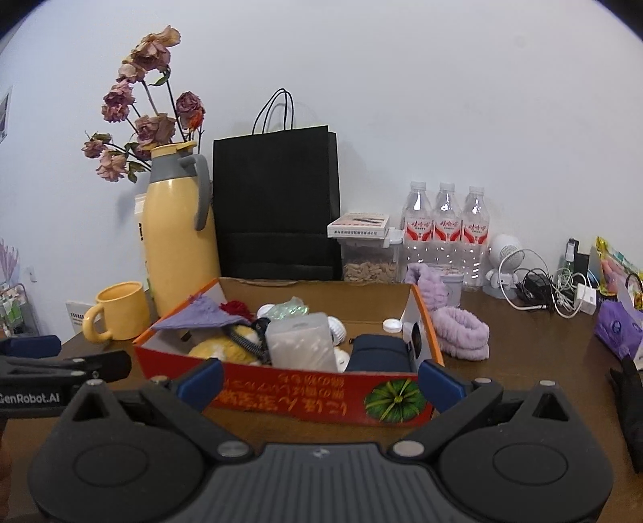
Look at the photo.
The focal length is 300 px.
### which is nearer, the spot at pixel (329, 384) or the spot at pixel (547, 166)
spot at pixel (329, 384)

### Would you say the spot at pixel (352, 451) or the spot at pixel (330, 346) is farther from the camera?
spot at pixel (330, 346)

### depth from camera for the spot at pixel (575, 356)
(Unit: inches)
13.2

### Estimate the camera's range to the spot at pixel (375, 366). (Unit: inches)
11.8

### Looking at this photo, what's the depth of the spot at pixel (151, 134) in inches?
17.3

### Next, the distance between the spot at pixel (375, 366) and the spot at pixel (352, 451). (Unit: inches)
10.0

